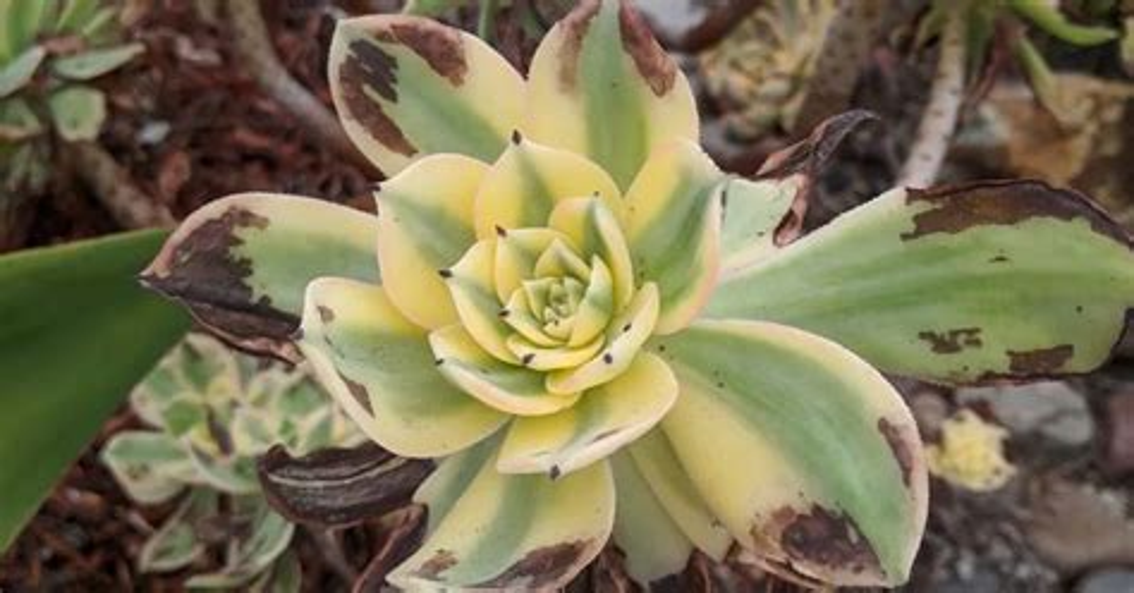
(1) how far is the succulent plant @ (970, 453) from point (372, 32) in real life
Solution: About 38.0 centimetres
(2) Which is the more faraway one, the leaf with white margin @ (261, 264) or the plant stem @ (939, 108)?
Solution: The plant stem
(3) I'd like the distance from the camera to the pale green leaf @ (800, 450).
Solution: About 60.7 centimetres
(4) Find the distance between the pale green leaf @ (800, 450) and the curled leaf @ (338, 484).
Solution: About 11.8 centimetres
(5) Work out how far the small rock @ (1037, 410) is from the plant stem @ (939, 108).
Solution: About 13.7 centimetres
